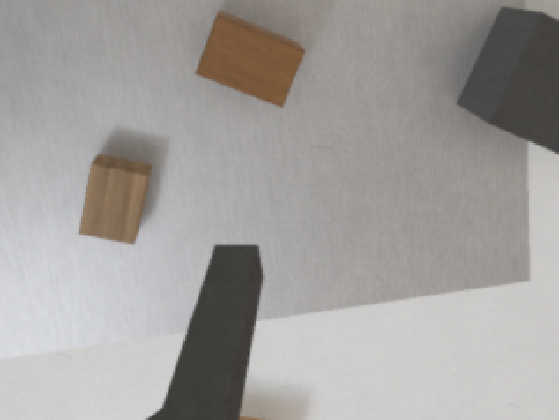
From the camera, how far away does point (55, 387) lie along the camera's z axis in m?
0.451

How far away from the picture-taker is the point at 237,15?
0.393 m

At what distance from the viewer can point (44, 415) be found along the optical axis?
45.6 centimetres

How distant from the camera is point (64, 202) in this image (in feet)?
1.371

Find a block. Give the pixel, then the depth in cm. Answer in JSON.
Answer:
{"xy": [251, 59], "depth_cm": 35.6}

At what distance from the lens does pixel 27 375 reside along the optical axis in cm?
44.7
